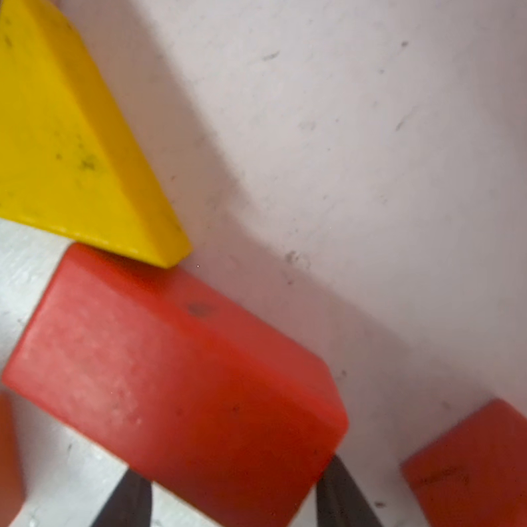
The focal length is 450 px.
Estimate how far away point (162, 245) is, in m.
0.087
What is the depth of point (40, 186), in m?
0.083
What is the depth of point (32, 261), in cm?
11.0
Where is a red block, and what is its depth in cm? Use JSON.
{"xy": [142, 357], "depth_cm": 8.2}
